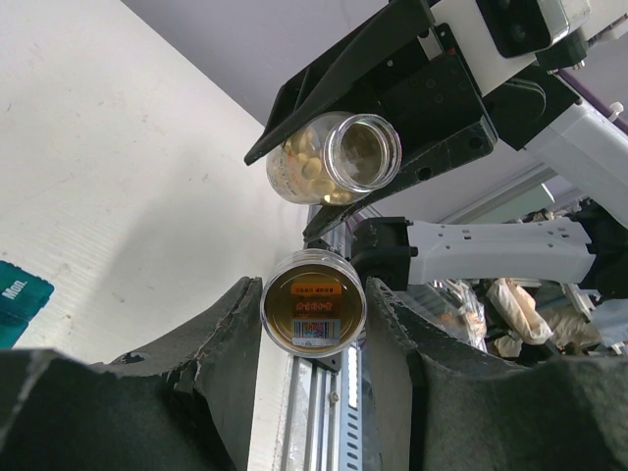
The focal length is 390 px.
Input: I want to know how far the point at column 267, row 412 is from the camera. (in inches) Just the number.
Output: 14.6
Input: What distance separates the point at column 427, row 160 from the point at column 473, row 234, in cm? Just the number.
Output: 23.8
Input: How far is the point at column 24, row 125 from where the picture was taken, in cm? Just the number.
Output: 33.2
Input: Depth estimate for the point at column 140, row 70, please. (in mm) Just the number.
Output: 480
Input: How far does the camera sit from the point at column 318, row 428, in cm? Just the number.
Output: 40.9
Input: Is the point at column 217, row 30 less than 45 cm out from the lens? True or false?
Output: false
